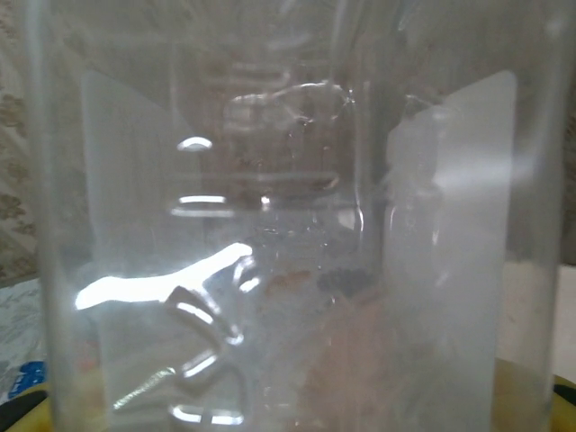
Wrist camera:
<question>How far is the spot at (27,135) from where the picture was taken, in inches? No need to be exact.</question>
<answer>approx. 21 inches</answer>
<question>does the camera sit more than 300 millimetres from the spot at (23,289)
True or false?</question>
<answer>true</answer>
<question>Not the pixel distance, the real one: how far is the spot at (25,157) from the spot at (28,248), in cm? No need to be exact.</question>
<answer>approx. 23 centimetres</answer>
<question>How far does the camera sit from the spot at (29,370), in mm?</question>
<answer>approx. 493 millimetres</answer>
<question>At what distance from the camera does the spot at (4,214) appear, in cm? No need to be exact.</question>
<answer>approx. 63 centimetres</answer>
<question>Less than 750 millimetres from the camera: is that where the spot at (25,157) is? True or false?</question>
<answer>true</answer>
